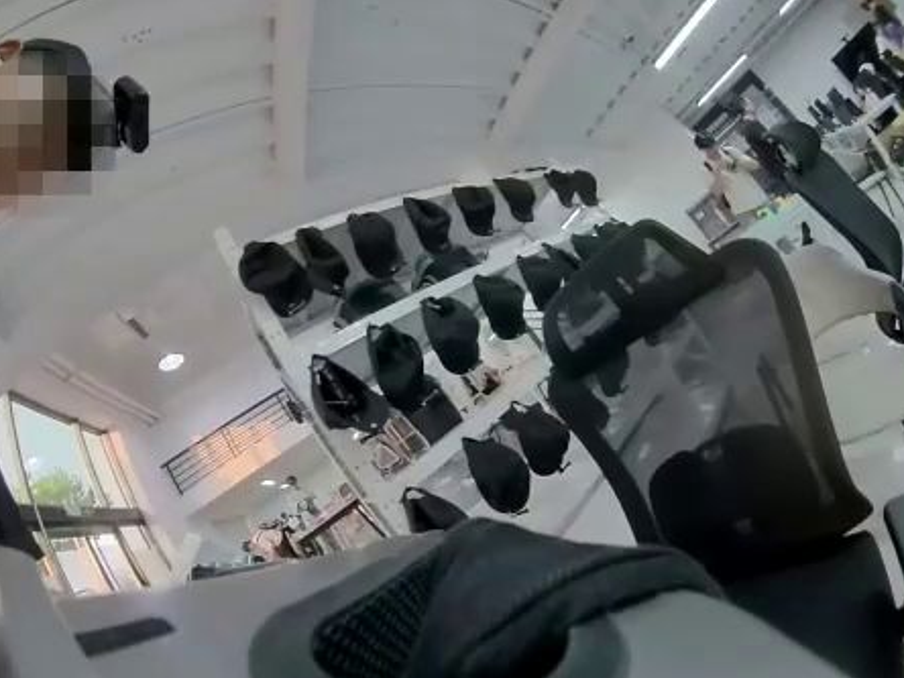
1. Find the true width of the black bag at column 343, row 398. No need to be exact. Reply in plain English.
I'd estimate 21 centimeters.
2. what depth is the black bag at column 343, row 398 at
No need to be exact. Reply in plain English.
It's roughly 75 centimeters from the lens.
